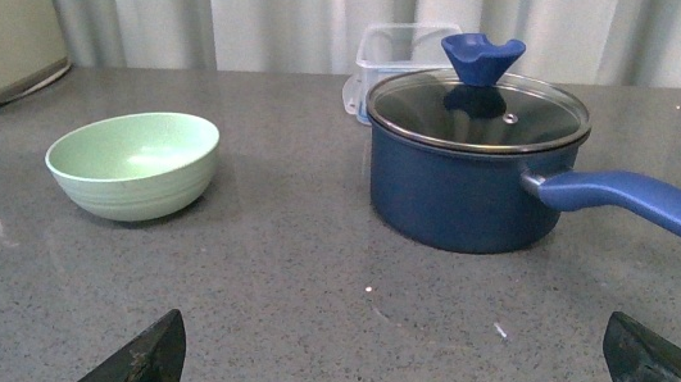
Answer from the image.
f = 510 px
The bowl lies at roughly 462 mm from the camera.
The width across the bowl works out to 122 mm.
